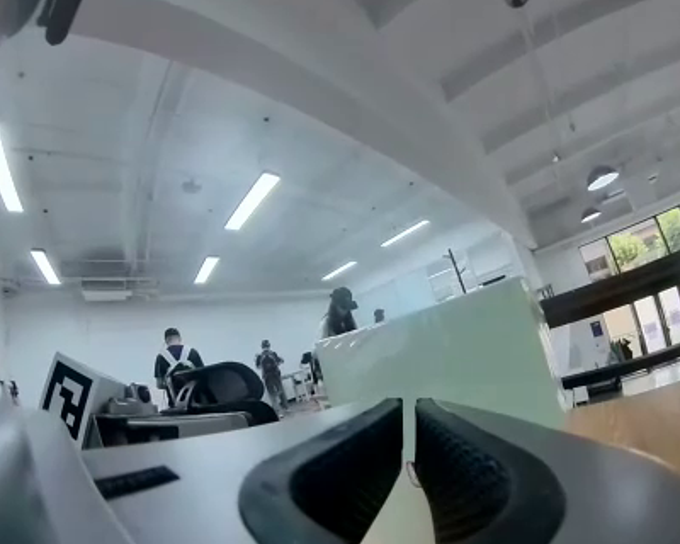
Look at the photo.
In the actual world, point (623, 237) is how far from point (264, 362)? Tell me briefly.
My estimate is 9.4 m.
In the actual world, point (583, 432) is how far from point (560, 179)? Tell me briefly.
My estimate is 6.6 m.
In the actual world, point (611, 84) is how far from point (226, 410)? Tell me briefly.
My estimate is 5.6 m.
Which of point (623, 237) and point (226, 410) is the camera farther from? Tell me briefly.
Point (623, 237) is the more distant one.
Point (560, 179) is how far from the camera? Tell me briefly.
Close to 4.4 m.
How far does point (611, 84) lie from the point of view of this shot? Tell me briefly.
Approximately 2.0 m.
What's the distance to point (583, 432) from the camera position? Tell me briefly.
I'd say 0.3 m.
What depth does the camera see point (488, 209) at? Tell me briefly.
About 3.0 m from the camera.
